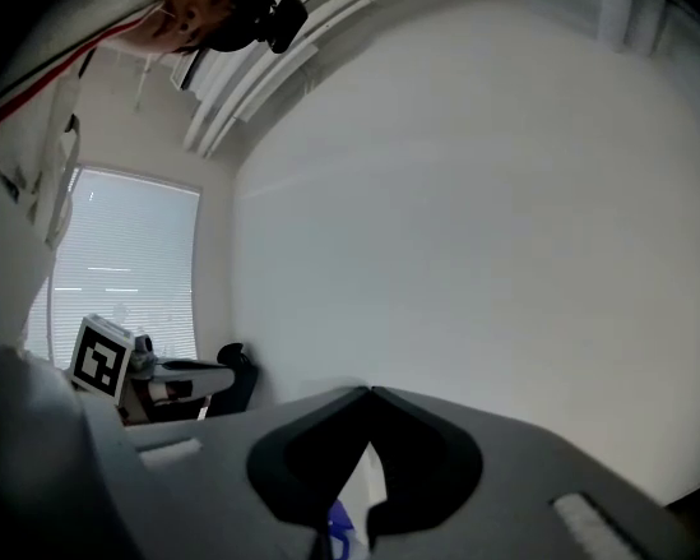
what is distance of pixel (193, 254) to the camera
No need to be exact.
130 centimetres

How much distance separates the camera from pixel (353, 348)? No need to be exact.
65 centimetres

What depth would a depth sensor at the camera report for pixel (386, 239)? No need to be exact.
61 centimetres

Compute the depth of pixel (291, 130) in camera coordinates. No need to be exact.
112 centimetres

